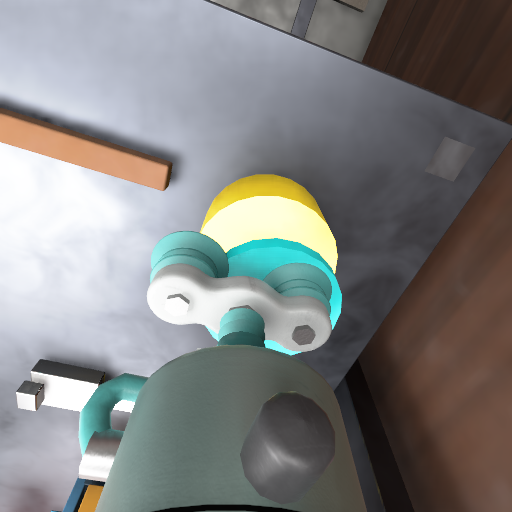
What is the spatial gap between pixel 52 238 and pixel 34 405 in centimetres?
19.0

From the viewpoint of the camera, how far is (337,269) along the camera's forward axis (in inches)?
10.84

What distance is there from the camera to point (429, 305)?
33.5 cm

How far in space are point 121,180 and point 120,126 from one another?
0.129 feet

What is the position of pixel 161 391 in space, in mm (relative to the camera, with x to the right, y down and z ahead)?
(-19, 27, 61)

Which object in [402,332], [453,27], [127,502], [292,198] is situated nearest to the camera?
[127,502]

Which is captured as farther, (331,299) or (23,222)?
(23,222)

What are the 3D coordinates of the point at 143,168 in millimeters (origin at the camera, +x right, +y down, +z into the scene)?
(-80, -62, 216)

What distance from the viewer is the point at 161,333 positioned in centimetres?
31.4

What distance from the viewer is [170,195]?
0.788 feet

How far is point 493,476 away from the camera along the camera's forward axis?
0.228 m

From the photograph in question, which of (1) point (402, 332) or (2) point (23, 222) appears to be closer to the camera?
(2) point (23, 222)

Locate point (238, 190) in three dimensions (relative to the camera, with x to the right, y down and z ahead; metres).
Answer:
(-0.012, -0.045, 0.209)

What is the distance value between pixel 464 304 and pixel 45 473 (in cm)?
60.6

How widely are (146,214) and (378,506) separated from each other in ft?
0.997

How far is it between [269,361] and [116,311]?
0.275 m

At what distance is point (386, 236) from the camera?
259 millimetres

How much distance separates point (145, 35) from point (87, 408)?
0.694 feet

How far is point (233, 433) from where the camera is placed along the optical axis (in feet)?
0.163

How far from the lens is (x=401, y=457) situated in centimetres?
31.5

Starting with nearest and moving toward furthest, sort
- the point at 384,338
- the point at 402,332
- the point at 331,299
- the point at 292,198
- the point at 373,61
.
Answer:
the point at 331,299 < the point at 292,198 < the point at 402,332 < the point at 384,338 < the point at 373,61

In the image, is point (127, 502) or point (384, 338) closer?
point (127, 502)

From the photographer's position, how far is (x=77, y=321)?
1.002ft
